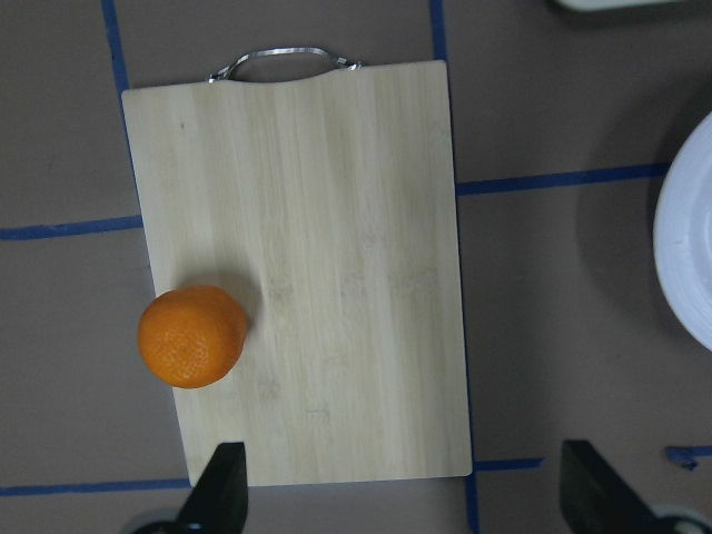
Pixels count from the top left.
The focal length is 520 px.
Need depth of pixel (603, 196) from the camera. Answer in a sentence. Measured from the camera, pixel (603, 196) is 39.5 cm away.
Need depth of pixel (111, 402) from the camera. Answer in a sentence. Measured from the camera, pixel (111, 402) is 45.3 cm away.
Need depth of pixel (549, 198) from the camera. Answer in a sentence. Measured from the camera, pixel (549, 198) is 39.7 cm away.
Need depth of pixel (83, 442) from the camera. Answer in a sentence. Measured from the camera, pixel (83, 442) is 46.3 cm away.
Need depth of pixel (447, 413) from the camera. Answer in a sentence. Measured from the camera, pixel (447, 413) is 43.1 cm away.
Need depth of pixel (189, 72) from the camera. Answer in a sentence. Measured from the camera, pixel (189, 72) is 39.1 cm away.
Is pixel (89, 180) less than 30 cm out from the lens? nope
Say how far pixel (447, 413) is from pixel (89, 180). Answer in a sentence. Taking depth into account, pixel (447, 413) and pixel (89, 180) are 34.7 cm apart.
